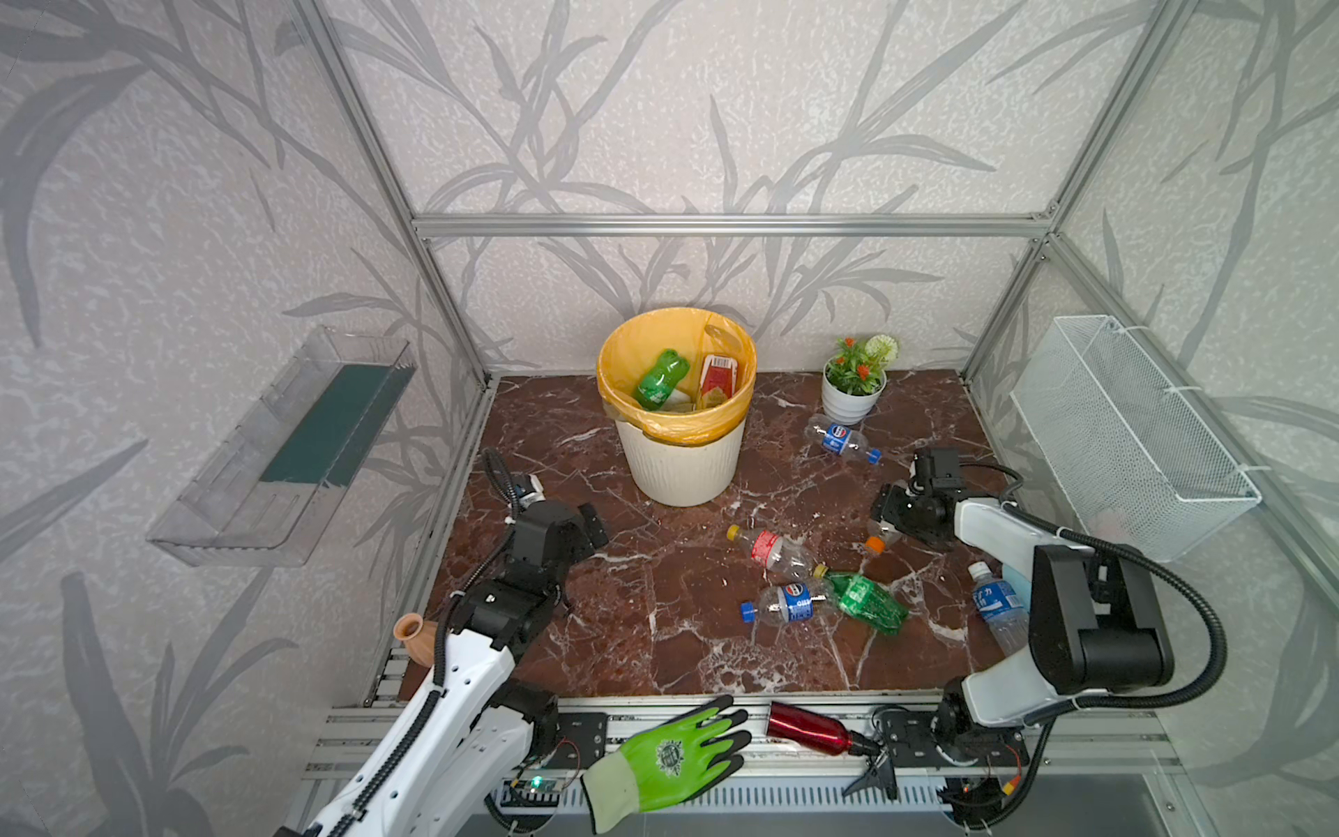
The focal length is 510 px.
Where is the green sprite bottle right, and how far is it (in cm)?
(867, 599), 85.9 cm
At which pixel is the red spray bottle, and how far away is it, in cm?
(790, 723), 73.0 cm
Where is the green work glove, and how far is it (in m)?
(692, 748), 0.731 m
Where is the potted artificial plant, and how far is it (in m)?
(854, 379), 1.036 m
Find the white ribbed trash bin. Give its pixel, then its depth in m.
(667, 473), 0.904 m
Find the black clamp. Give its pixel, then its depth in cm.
(881, 773), 71.0 cm
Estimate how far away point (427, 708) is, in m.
0.460
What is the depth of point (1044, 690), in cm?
50.8
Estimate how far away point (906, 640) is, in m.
0.849
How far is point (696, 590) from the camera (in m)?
0.901
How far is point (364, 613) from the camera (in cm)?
86.2
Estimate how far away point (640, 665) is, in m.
0.822
